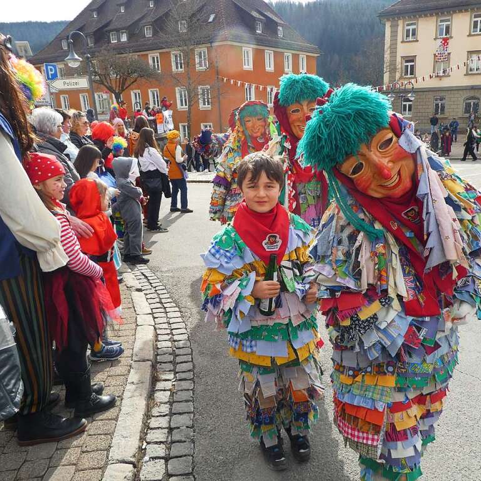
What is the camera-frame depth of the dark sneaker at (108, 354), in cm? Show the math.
Edge pixels: (90, 352), (123, 352)
Real span across the line of sight ≈ 27.6 cm
Span in the image = 123 − 90 = 33 px
Focal length ≈ 450 px
Distance from the camera = focal length × real span ÷ span in the image = 450 × 27.6 ÷ 33 = 376.4 cm
